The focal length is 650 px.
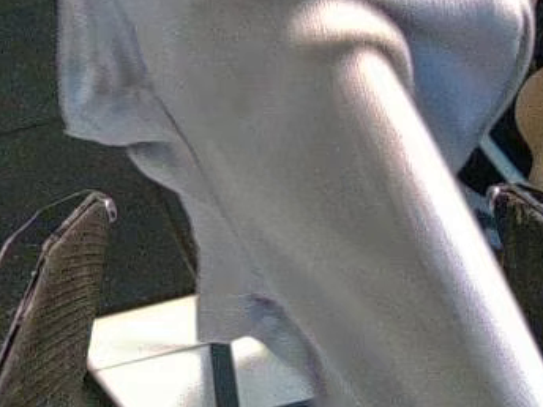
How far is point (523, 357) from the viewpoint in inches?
2.83

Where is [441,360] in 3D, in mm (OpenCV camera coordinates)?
(20, 18, 77)

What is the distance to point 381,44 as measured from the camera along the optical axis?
0.08m

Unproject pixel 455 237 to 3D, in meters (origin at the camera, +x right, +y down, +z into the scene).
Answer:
(0.021, 0.004, 0.073)

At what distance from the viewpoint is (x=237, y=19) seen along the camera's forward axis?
0.09 metres

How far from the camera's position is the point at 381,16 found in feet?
0.27

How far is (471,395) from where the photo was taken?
0.07m

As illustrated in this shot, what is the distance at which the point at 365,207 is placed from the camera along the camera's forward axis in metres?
0.08

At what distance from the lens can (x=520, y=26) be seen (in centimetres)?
10.1

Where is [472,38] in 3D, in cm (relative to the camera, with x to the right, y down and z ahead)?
(3.2, -2.6, 9.9)

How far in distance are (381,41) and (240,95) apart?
25 millimetres

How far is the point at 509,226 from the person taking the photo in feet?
0.34

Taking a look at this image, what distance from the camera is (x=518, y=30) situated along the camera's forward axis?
10.1 cm
